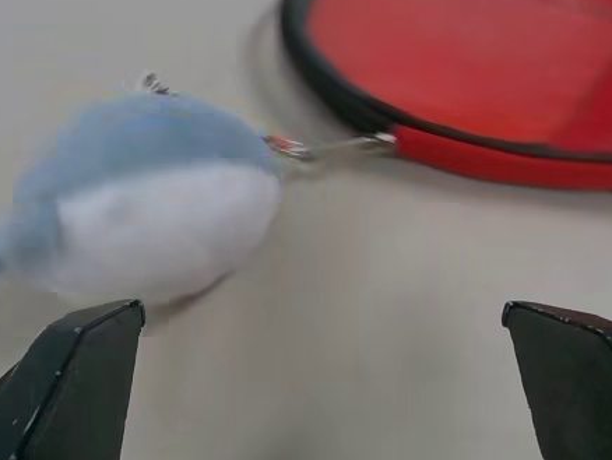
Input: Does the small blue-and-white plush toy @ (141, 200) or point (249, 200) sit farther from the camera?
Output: point (249, 200)
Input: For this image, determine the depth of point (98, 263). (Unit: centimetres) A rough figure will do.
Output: 14 cm
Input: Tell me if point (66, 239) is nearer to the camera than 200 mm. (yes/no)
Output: yes
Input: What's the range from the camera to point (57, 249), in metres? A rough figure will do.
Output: 0.14 m
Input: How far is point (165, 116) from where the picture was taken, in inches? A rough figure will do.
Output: 6 in
